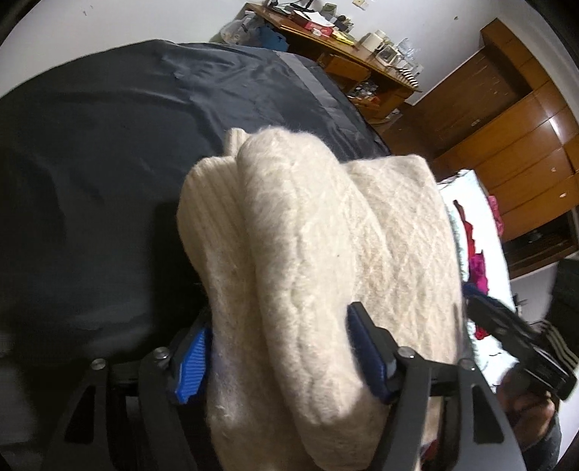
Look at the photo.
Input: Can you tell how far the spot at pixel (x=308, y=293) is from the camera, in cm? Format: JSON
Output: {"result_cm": 7.9}
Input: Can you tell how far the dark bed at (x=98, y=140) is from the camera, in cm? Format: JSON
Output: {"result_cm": 13.5}
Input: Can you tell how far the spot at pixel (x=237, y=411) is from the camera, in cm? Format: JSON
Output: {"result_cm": 6.9}
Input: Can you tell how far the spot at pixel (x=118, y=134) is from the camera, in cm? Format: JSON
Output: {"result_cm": 14.6}
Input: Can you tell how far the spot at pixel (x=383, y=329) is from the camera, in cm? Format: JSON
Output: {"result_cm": 8.1}
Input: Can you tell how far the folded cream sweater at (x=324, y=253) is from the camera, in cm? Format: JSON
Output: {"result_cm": 9.2}
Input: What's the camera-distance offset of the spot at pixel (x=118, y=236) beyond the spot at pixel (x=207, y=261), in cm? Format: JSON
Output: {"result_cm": 2.9}
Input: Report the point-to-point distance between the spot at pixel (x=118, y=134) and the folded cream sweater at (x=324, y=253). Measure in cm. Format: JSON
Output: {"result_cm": 19.5}
